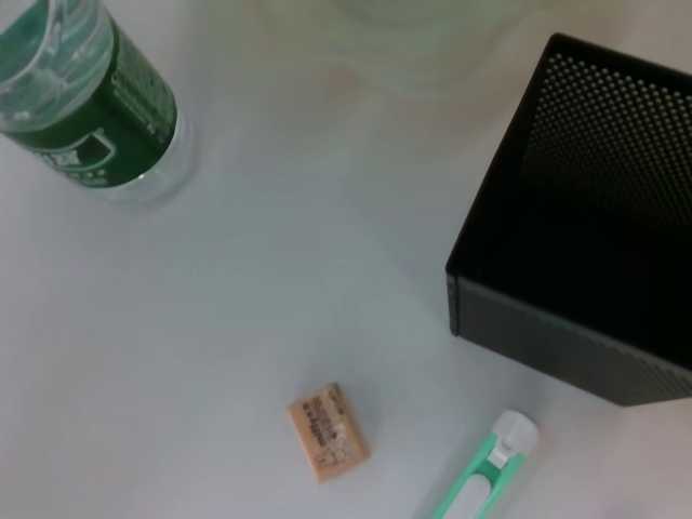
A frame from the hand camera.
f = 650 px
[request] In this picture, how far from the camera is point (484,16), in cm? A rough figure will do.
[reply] The distance between the lens and point (484,16) is 30 cm.
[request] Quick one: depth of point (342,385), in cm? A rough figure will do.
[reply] The depth of point (342,385) is 26 cm.
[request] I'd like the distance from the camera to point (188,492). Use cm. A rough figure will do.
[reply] The z-distance from the camera to point (188,492) is 26 cm.
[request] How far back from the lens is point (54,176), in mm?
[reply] In this image, the depth of point (54,176) is roughly 311 mm.
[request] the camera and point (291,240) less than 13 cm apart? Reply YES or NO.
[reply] NO
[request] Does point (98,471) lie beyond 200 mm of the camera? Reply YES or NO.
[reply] YES
